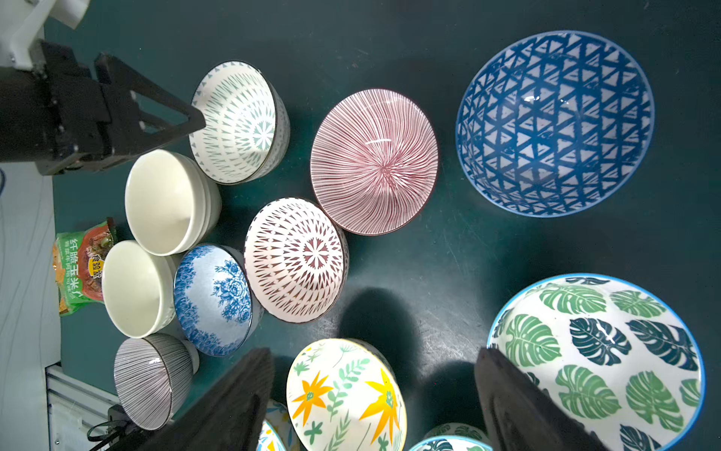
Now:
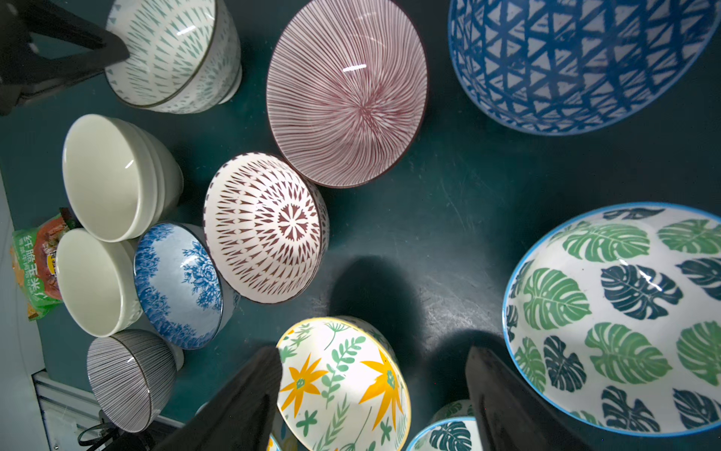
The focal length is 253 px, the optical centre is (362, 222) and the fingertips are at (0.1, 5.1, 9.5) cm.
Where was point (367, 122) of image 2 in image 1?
[386, 179]
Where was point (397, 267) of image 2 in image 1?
[402, 300]
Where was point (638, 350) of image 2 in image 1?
[597, 390]
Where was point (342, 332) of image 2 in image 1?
[349, 353]
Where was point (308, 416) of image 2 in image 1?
[314, 426]
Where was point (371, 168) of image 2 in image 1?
[389, 219]
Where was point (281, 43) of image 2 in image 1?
[326, 118]
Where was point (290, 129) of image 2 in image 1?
[325, 181]
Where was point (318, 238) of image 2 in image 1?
[338, 270]
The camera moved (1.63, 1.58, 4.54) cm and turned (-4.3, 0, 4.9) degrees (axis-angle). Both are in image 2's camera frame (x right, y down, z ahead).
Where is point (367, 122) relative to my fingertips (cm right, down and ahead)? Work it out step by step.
In image 1: (386, 179)
Lens distortion: small, but non-square pixels can throw off triangulation
Estimated depth: about 21.1 cm
Right of the camera: about 0.4 cm
Down from the camera: about -7.7 cm
Offset = (right, down, depth) - fingertips = (0.4, -7.7, 21.1) - (0.1, 5.1, 9.5) = (0.3, -12.8, 11.6) cm
Between the fingers? no
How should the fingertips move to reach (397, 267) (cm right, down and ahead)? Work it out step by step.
In image 1: (402, 300)
Lens distortion: small, but non-square pixels can throw off triangulation
Estimated depth: about 23.3 cm
Right of the camera: about 3.3 cm
Down from the camera: about 3.9 cm
Offset = (right, down, depth) - fingertips = (3.3, 3.9, 23.3) - (0.1, 5.1, 9.5) = (3.2, -1.2, 13.8) cm
Between the fingers? no
